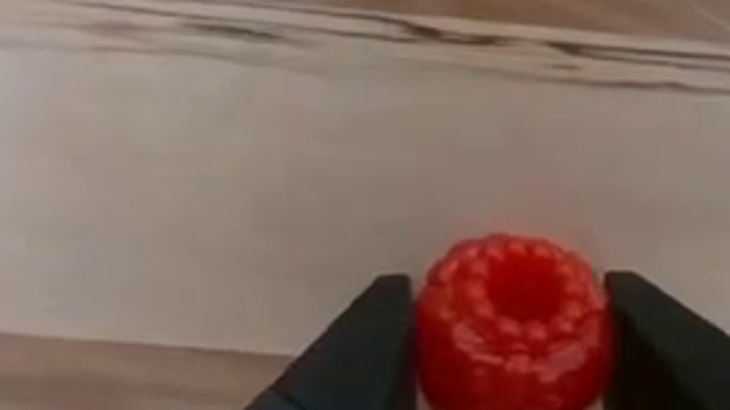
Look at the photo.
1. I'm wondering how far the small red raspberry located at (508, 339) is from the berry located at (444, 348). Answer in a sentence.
My estimate is 0.3 inches.
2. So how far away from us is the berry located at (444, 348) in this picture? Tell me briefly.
Depth: 3.8 inches.
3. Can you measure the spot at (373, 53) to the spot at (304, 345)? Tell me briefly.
Best guess: 1.5 inches.
